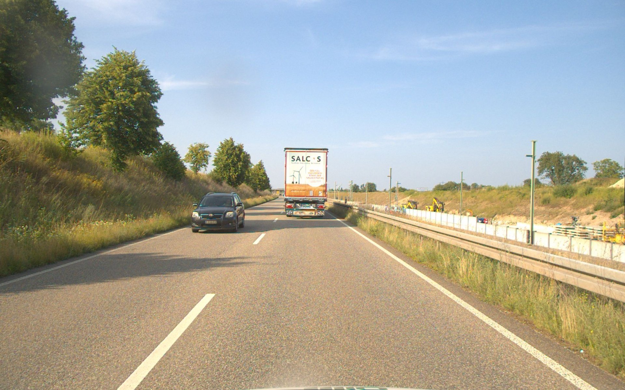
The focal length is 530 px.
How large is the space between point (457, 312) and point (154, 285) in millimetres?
4917

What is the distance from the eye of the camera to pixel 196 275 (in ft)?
32.3

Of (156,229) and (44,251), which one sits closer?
(44,251)

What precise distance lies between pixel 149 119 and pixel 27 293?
26683mm

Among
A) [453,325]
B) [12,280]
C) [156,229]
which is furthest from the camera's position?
[156,229]

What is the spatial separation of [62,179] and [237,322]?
19.7 meters

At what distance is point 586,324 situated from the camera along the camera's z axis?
5219 millimetres

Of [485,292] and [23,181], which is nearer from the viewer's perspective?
[485,292]

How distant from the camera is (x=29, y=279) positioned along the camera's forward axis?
31.3ft

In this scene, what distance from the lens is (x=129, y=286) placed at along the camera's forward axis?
8.73m

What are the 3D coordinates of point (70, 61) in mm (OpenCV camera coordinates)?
(-9267, -4649, 19677)

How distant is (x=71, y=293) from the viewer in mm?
8158

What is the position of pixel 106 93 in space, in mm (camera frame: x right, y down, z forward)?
(-12782, -5661, 31804)

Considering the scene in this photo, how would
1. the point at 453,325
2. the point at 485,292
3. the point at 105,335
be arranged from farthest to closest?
the point at 485,292, the point at 453,325, the point at 105,335

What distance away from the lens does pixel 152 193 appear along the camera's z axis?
113 ft

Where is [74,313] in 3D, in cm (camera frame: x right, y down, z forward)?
(-317, 152, 685)

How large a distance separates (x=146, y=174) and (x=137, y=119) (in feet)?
25.3

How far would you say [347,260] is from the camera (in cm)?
1231

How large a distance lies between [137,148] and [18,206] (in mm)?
16208

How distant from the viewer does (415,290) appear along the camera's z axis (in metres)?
8.50

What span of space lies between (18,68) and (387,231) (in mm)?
14117

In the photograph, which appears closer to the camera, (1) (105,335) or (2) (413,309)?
(1) (105,335)

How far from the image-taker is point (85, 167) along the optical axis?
29064 mm
